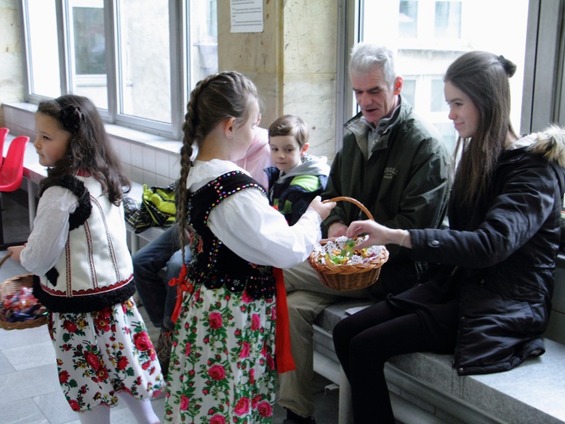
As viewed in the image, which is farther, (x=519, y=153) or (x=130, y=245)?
(x=130, y=245)

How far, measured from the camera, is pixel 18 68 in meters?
8.74

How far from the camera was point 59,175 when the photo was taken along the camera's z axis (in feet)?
7.94

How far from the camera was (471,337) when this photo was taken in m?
2.12

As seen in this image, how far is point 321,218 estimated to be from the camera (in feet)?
6.97

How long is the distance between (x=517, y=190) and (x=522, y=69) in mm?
914

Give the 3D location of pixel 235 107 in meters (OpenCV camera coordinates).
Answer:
(-0.15, -0.32, 2.01)

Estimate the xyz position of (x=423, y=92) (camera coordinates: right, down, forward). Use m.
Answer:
(0.73, -0.62, 3.39)

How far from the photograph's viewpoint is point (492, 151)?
2226mm

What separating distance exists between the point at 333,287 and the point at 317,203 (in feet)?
1.31

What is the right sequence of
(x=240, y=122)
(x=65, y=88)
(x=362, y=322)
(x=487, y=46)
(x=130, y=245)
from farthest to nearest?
(x=65, y=88), (x=130, y=245), (x=487, y=46), (x=362, y=322), (x=240, y=122)

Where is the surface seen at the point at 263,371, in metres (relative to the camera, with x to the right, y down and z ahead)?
(-0.06, 0.52, 2.14)

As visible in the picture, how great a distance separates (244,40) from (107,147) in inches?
64.4

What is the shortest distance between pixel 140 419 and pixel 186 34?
10.8ft

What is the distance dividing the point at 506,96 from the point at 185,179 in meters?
1.13

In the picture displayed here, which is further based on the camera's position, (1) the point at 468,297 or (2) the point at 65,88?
(2) the point at 65,88

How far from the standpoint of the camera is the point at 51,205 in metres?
2.37

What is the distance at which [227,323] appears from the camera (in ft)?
6.69

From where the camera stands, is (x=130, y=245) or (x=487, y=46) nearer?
(x=487, y=46)

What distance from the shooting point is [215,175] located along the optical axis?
197 centimetres

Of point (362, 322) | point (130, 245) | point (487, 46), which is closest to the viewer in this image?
point (362, 322)

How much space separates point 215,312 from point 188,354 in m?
0.17

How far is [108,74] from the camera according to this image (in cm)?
627
